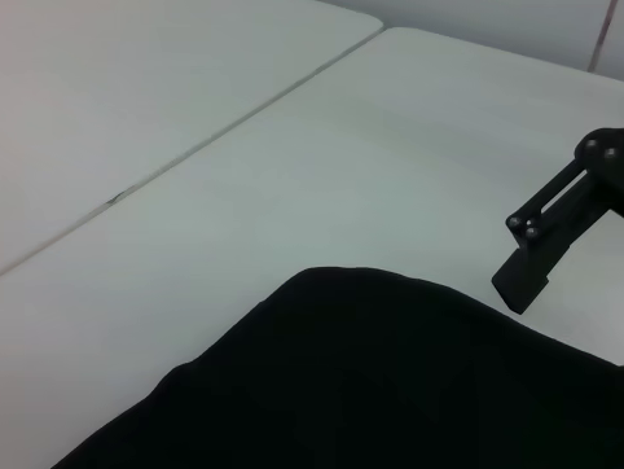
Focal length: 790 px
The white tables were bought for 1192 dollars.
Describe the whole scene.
Pale, mostly empty tabletops fill much of the view, with a narrow seam running diagonally between them. A large, very dark shape that looks like fabric covers the bottom of the picture. Part of a black gripper reaches in from the right.
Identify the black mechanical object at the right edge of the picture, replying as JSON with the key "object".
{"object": "gripper finger"}
Depth order question: does the surface at (478, 83) come after the surface at (364, 253) going away from the camera?
Yep
Tell me how far into the scene the surface at (284, 209) sits, measured from the camera. Round it. Say it as you would aloud.
Forty-nine centimetres
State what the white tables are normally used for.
Working or placing things on
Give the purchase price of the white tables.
1192 dollars
I'd like the distance from the camera to the point @ (378, 437). Round it. Say it as you would aloud.
Thirty-two centimetres
